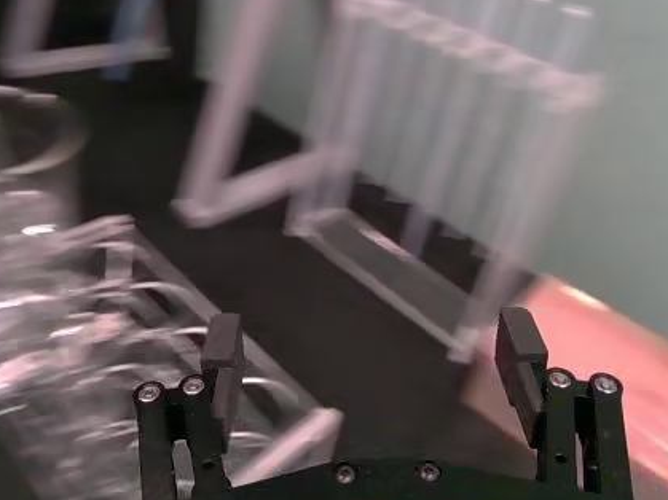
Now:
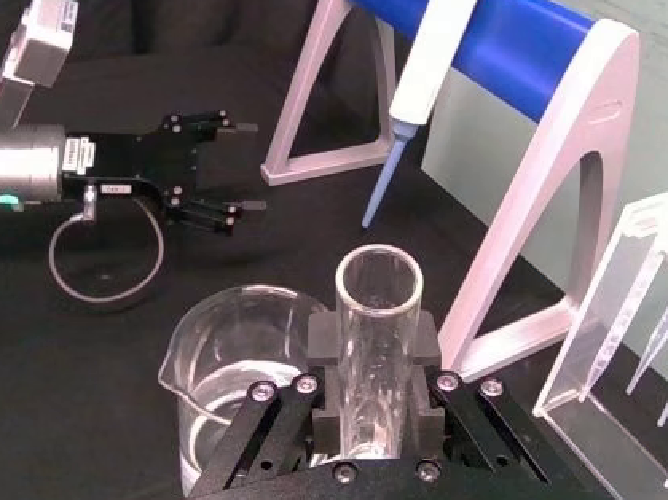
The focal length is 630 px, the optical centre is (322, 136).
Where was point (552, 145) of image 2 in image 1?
out of view
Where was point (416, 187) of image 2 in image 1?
[180, 78]
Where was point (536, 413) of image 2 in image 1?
[298, 232]
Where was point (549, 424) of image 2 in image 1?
[311, 240]
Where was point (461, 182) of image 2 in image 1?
hidden
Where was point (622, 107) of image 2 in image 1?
out of view
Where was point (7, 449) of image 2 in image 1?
out of view
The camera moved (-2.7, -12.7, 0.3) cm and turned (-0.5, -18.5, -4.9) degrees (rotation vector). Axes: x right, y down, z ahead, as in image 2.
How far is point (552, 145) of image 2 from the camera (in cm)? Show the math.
In image 1: out of view, so can't triangulate
Depth by eye ≈ 37.3 cm
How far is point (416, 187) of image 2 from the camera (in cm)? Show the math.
In image 1: (180, 78)
Lens distortion: small
Corrected for the turn = (180, 78) rotated by (0.5, 18.5, 4.9) degrees = (391, 70)
Disparity in y = 70 − 187 = -117 px
Pixels from centre = 70 − 136 = -66 px
Depth = (focal length × move down − pixels from centre × move ahead) / disparity = (630 × (-12.7) − (-66) × 0.3) / (-117) = (-8001 − (-19.8)) / (-117) = -7981.2 / (-117) = 68.2 cm
